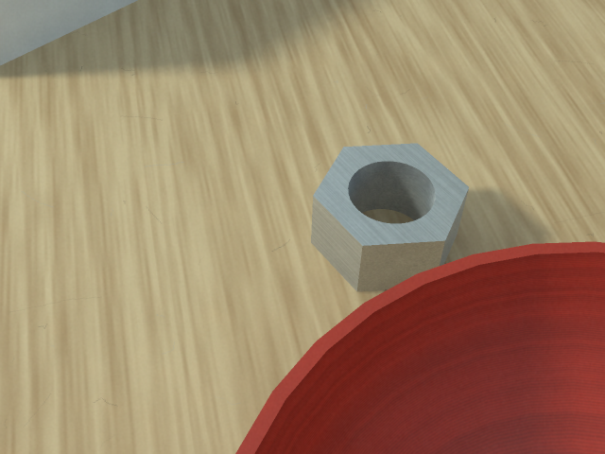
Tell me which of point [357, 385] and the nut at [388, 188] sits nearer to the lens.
The nearer one is point [357, 385].
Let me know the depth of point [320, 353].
Roughly 153 mm.
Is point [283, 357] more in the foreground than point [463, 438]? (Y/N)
N
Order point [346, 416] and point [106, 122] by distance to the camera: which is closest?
Pretty sure it's point [346, 416].
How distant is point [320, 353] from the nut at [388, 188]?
That's roughly 95 mm.
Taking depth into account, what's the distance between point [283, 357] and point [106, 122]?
About 111 mm, straight-line.
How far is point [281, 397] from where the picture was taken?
Around 147 mm.
